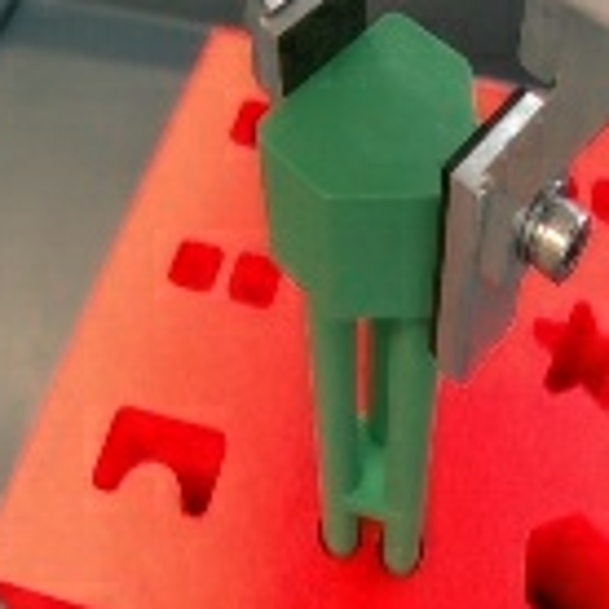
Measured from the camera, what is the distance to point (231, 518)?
223 millimetres

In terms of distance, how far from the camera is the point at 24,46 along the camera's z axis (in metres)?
0.435

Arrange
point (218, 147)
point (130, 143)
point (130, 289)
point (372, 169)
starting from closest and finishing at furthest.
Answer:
point (372, 169) < point (130, 289) < point (218, 147) < point (130, 143)

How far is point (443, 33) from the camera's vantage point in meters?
0.402

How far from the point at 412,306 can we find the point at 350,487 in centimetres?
6.3

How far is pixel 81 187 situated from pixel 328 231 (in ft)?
0.883

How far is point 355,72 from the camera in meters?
0.148

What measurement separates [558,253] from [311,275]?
0.051 m

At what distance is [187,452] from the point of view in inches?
9.82

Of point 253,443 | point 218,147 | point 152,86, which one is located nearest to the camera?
point 253,443

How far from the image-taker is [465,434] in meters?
0.236

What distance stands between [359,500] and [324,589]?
3.3 cm

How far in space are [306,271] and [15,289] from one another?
0.237 meters

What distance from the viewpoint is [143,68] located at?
42.2 centimetres

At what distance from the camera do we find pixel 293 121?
14.1 centimetres

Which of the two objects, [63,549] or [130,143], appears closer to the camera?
[63,549]

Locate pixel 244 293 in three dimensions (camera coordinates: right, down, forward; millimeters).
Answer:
(-24, -3, 283)

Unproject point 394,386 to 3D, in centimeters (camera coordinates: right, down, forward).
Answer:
(2.1, 1.5, 16.1)

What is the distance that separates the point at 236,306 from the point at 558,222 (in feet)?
0.552

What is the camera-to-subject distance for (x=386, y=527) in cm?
19.4

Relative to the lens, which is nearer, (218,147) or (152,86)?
(218,147)

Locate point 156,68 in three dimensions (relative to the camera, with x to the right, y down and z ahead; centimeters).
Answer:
(-8.5, -10.2, 42.2)
